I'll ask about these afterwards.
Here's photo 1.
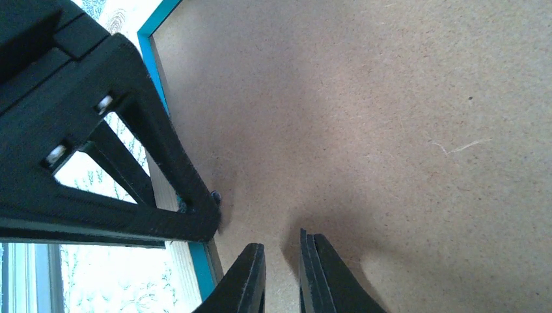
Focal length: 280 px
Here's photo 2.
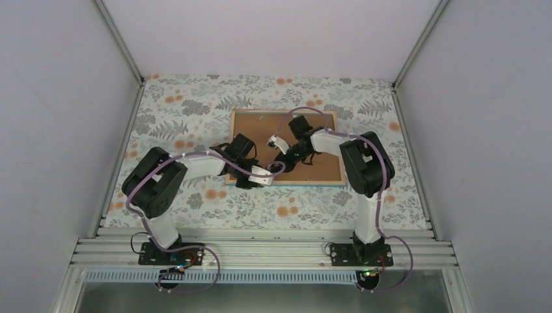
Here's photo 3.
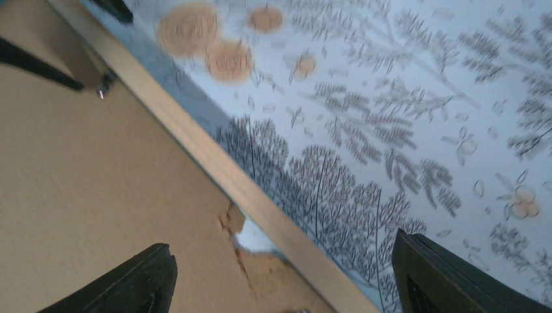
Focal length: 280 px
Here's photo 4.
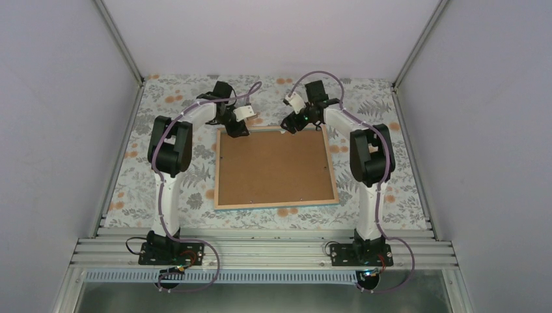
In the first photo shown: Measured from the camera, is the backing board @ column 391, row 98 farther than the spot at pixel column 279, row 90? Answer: no
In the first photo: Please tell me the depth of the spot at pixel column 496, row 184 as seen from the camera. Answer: approx. 7.8 cm
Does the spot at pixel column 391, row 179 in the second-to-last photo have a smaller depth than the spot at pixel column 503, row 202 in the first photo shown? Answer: no
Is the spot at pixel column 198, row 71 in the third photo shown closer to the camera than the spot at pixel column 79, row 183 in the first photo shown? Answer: yes
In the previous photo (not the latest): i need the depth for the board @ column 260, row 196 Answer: approx. 14.7 cm
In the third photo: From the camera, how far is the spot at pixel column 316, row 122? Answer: approx. 17.0 cm
